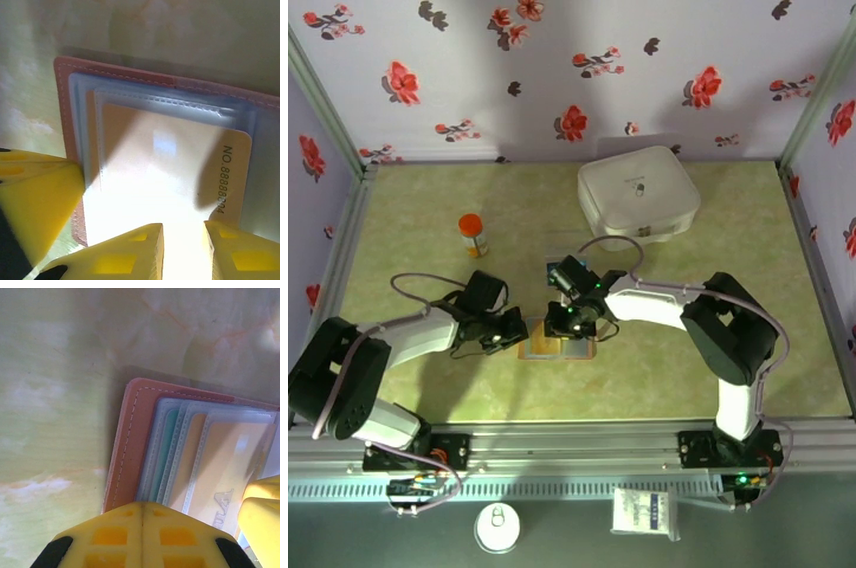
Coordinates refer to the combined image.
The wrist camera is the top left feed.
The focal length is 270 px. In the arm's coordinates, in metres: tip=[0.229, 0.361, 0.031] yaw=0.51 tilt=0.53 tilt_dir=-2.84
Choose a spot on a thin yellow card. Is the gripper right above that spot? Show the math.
Thin yellow card: pixel (164, 164)
Where the gripper would land: (199, 215)
Gap right in the picture ≈ -0.013 m
Gap up in the picture ≈ 0.019 m
Picture right, in the arm's axes = (cos(yaw), sin(yaw)) = (cos(0.51), sin(0.51)) = (0.873, 0.488)
Picture up, in the arm's axes = (-sin(yaw), cos(yaw)) = (-0.488, 0.873)
Move = gap right × picture right + gap up × picture up = -0.013 × (0.873, 0.488) + 0.019 × (-0.488, 0.873) = (-0.021, 0.010) m
Goal = tip + move = (0.229, 0.361) + (-0.021, 0.010) = (0.208, 0.371) m
Length of the move = √((-0.021)² + 0.010²) = 0.023 m
Lined up (within 0.02 m)? 0.023 ≥ 0.02, so no
